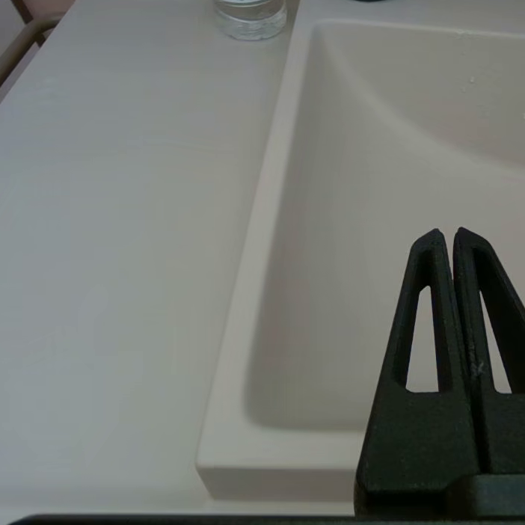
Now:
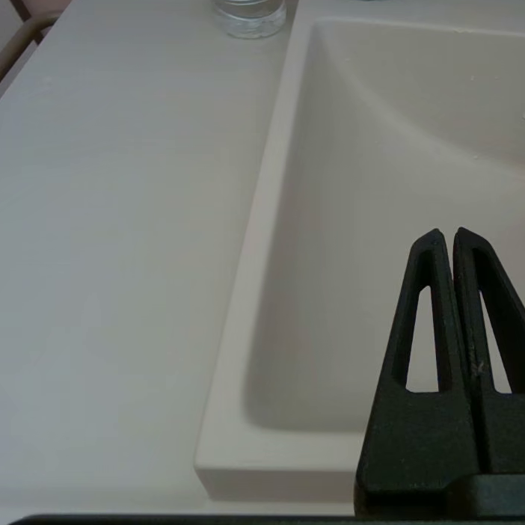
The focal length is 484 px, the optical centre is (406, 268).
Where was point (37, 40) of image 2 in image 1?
[39, 42]
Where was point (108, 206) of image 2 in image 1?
[109, 207]
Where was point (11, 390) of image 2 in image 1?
[12, 389]
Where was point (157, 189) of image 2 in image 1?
[158, 190]
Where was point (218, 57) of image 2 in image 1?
[219, 59]
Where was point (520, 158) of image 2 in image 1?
[520, 159]
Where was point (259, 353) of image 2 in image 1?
[260, 352]
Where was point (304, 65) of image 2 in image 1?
[305, 66]
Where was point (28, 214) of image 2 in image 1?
[30, 214]
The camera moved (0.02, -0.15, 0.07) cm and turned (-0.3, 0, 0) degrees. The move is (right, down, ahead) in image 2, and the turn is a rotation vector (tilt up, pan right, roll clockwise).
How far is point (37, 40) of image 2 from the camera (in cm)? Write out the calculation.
Match in image 1: (39, 42)
Lens distortion: too large to triangulate
Depth by eye ~ 48.6 cm
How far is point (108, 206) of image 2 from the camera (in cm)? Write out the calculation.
Match in image 1: (109, 207)
Lens distortion: small
Without the rotation = (109, 207) rotated by (0.3, 0, 0) degrees = (109, 204)
Disparity in y = 204 - 206 = -2 px, too small to triangulate
Depth by eye ~ 33.6 cm
